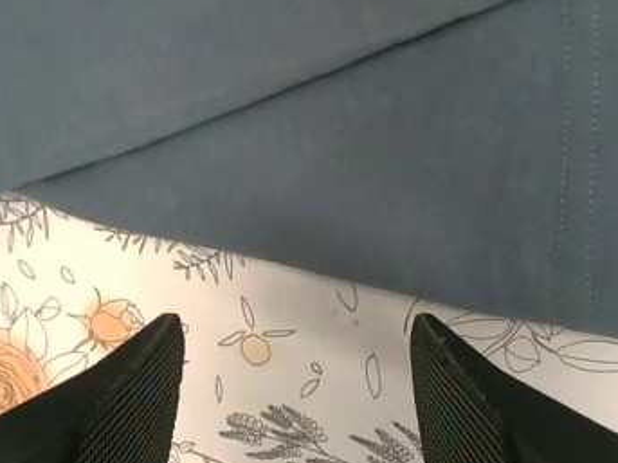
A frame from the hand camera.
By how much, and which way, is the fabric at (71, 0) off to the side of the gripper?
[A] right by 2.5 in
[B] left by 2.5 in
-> [B] left by 2.5 in
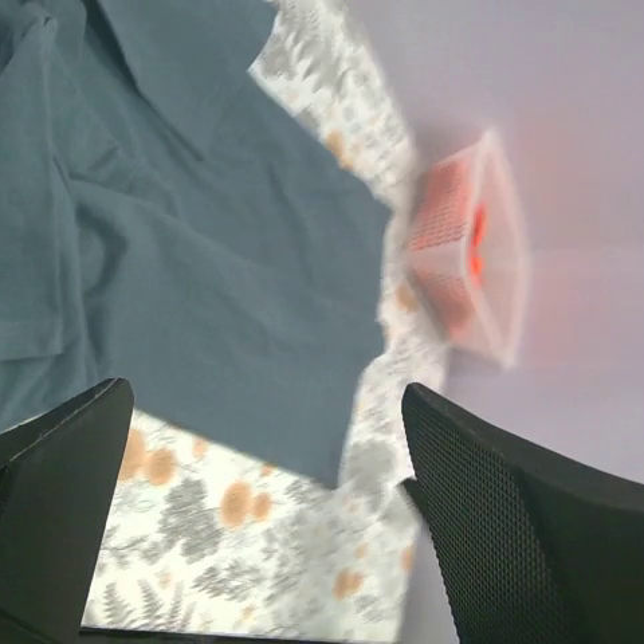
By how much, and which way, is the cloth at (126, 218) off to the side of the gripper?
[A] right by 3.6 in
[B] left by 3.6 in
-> [B] left by 3.6 in
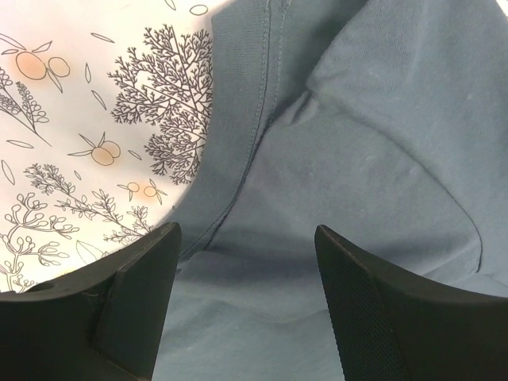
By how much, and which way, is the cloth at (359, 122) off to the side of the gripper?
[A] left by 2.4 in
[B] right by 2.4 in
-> [B] right by 2.4 in
